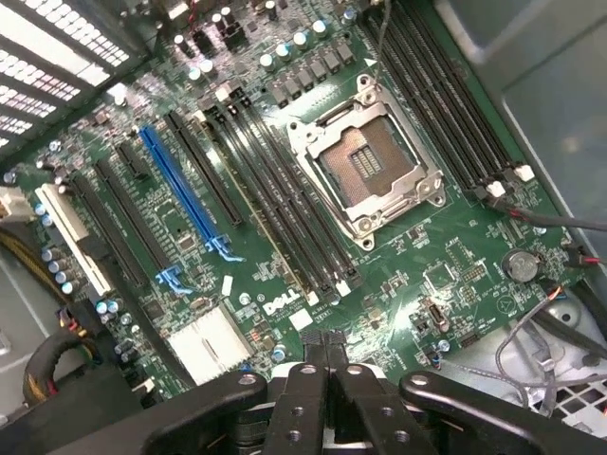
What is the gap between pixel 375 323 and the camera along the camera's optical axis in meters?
0.258

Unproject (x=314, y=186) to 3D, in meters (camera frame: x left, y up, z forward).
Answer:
(-0.008, 0.030, 0.243)

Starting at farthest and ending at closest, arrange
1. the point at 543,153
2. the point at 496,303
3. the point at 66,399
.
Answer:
the point at 496,303 → the point at 543,153 → the point at 66,399

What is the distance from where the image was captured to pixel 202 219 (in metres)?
0.253

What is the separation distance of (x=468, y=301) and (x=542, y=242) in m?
0.064

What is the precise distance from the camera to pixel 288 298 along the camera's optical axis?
0.262 meters

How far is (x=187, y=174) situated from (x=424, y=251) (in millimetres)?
173

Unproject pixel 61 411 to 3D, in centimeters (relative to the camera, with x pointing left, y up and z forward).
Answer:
(12.7, -9.5, 19.4)

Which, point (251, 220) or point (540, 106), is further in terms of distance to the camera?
point (251, 220)

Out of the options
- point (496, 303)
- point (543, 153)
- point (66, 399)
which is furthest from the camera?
point (496, 303)

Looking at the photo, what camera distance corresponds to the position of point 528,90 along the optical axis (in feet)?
0.698

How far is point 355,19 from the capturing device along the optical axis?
0.248 metres

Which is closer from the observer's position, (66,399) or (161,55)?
(66,399)

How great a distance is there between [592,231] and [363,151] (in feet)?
0.504

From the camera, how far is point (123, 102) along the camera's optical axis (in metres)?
0.262

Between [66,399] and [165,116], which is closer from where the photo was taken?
[66,399]

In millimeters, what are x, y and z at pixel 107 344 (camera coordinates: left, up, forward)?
(137, -79, 261)

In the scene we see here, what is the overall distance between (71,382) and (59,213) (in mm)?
113

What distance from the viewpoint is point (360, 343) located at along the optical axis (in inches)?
10.25

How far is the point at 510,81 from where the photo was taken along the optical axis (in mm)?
222

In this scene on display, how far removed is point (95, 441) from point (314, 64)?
237 millimetres

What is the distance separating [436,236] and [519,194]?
0.202ft

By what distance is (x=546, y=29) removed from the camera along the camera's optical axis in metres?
0.179
